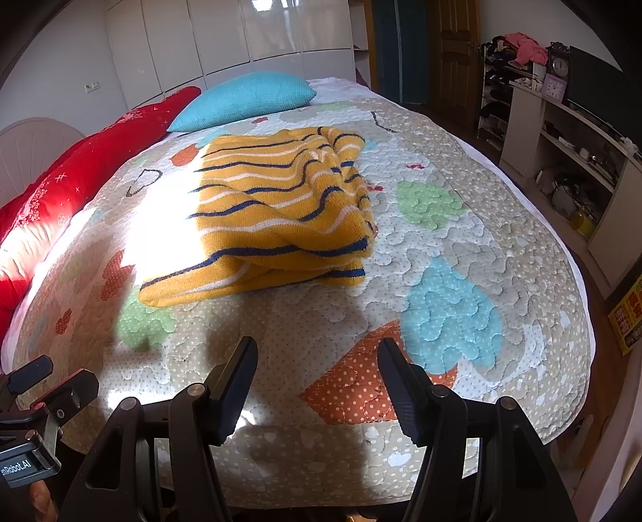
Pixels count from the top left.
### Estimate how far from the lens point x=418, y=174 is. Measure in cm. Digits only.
27.9

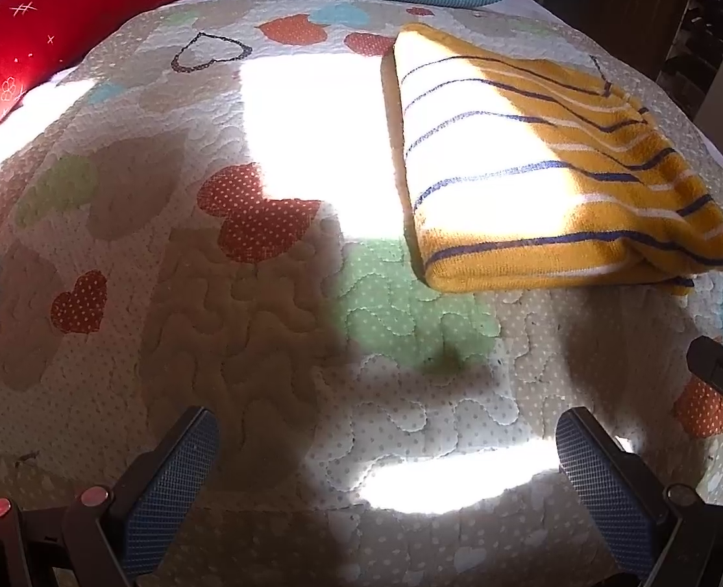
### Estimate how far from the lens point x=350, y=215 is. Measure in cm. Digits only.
23.6

